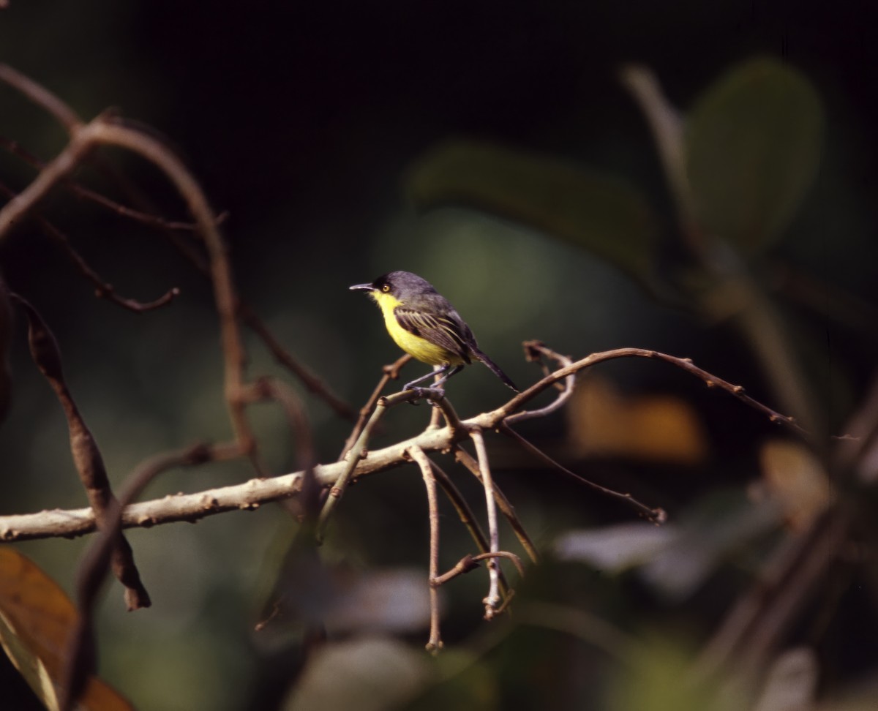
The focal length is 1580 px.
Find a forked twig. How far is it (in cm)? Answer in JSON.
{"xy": [434, 543], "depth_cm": 59.1}
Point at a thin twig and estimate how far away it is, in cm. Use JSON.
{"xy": [83, 453], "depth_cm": 63.8}
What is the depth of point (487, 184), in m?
0.583
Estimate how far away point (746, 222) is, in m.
0.547
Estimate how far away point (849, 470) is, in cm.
46.2
